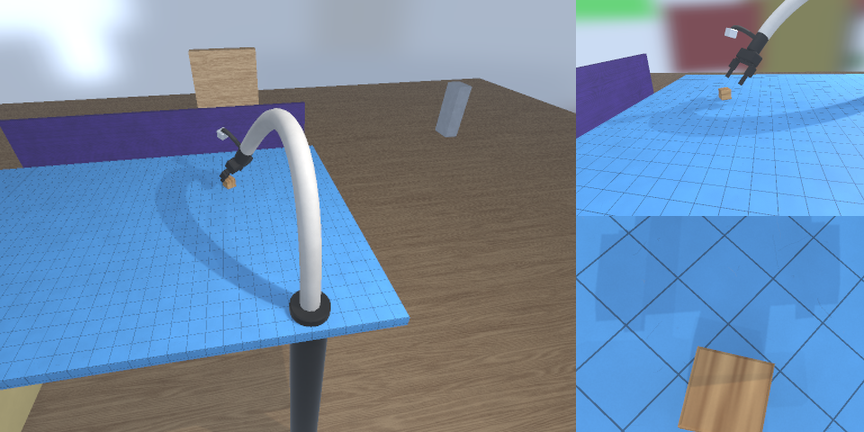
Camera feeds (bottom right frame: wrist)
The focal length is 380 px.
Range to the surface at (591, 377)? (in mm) That's 186 millimeters.
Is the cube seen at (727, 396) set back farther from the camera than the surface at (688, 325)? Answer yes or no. No.
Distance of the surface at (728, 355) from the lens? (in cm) About 15.9 centimeters.
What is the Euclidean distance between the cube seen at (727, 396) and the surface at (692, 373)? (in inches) I'd say 0.7 inches.
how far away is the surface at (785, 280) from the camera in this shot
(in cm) Roughly 20.7 centimeters.
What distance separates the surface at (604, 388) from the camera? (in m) Depth: 0.185 meters.
